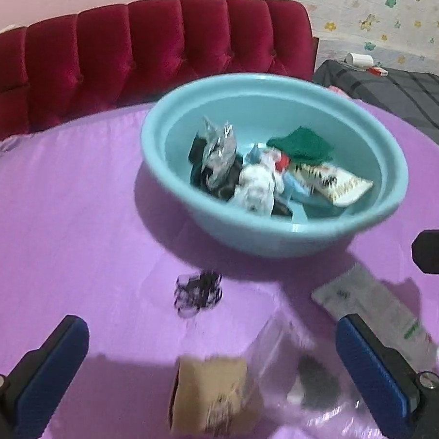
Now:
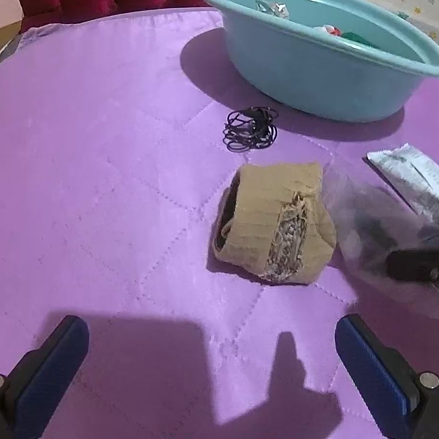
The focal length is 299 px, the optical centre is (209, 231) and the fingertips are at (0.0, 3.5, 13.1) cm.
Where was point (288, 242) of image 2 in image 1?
[219, 421]
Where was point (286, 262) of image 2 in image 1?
[220, 431]
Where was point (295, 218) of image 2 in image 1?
[222, 409]
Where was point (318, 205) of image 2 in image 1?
[241, 397]
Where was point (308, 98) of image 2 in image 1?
[253, 246]
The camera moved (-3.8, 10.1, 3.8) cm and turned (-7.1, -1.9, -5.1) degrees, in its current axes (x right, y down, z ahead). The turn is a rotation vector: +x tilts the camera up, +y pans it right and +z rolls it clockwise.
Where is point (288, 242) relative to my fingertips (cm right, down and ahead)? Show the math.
Same point in image 1: (219, 421)
Lens distortion: too large to triangulate
Estimated depth ≈ 14.7 cm
Right of the camera = (x - centre x) · depth / focal length = (288 - 209) · 14.7 / 299 = 3.9 cm
Down from the camera = (y - centre y) · depth / focal length = (242 - 231) · 14.7 / 299 = 0.5 cm
Offset = (right, down, depth) - fingertips = (3.9, 0.5, 14.7) - (0.0, 3.5, 13.1) = (3.9, -3.0, 1.6) cm
Between the fingers? no
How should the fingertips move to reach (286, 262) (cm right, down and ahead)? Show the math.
Same point in image 1: (220, 431)
Lens distortion: too large to triangulate
Estimated depth ≈ 15.1 cm
Right of the camera = (x - centre x) · depth / focal length = (286 - 209) · 15.1 / 299 = 3.9 cm
Down from the camera = (y - centre y) · depth / focal length = (262 - 231) · 15.1 / 299 = 1.6 cm
Offset = (right, down, depth) - fingertips = (3.9, 1.6, 15.1) - (0.0, 3.5, 13.1) = (3.9, -1.9, 2.0) cm
Between the fingers? no
